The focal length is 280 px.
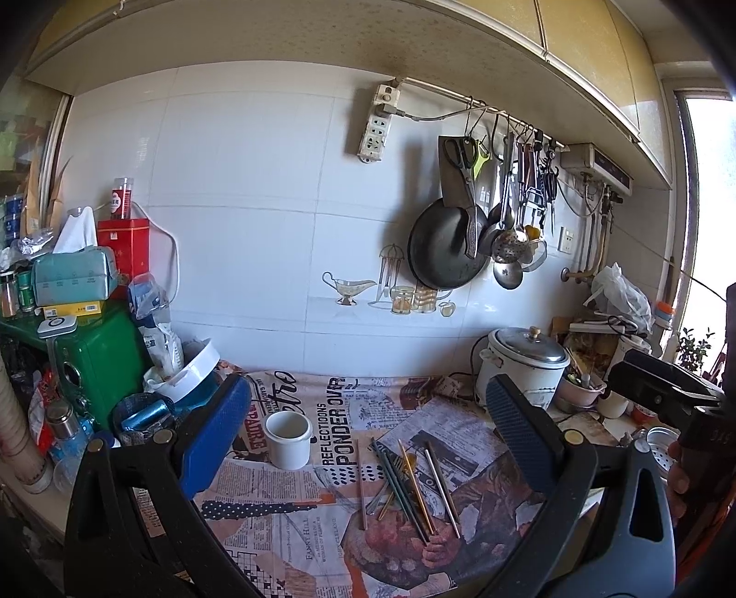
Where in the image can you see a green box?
[92, 359]

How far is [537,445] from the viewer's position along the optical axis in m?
0.07

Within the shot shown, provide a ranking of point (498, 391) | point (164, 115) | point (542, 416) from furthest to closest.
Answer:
point (164, 115) > point (498, 391) > point (542, 416)

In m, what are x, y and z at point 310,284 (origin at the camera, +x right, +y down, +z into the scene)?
(-0.138, -0.030, 0.662)

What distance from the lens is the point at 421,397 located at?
2.534ft

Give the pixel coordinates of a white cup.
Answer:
(288,439)

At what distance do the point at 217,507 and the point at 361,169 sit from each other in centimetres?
74.8

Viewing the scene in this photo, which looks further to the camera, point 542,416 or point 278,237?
point 278,237

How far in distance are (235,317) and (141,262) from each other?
28.1 centimetres

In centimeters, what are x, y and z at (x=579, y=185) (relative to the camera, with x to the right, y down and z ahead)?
(75.1, -39.7, 74.2)

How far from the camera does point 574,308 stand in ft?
2.98

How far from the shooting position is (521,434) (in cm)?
7.8

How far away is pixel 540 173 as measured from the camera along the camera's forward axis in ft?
2.02

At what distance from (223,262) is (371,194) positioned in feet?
1.26

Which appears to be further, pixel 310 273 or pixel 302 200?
pixel 310 273

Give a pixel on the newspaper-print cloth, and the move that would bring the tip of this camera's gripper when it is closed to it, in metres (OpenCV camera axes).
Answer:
(294, 528), offset (-0.119, 0.339, 0.198)

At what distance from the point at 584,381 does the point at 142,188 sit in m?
1.32

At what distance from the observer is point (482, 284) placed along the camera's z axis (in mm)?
770

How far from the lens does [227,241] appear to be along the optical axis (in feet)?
1.93

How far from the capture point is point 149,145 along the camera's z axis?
0.46 metres
